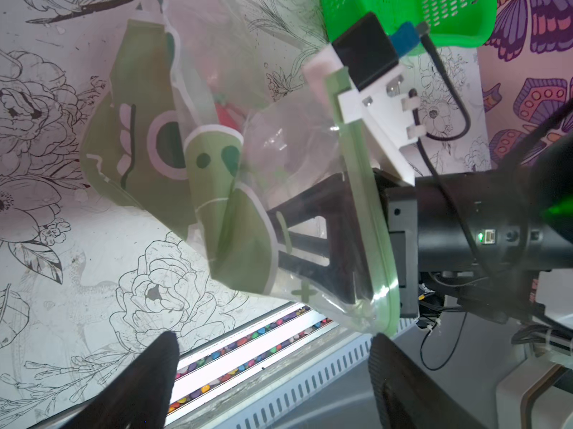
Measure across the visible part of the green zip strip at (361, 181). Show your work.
Real size ≈ 13.1 cm
Edge pixels: (338, 70), (393, 334)
Apparent size = sqrt((393 - 338)^2 + (334 - 70)^2) = 270 px
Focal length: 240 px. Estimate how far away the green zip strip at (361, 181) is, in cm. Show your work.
Distance = focal length * real size / apparent size = 240 * 13.1 / 270 = 11.6 cm
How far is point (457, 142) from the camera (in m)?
0.471
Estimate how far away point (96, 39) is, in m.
0.234
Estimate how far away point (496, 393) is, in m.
0.510
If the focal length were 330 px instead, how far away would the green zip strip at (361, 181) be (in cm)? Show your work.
Distance = focal length * real size / apparent size = 330 * 13.1 / 270 = 16.0 cm
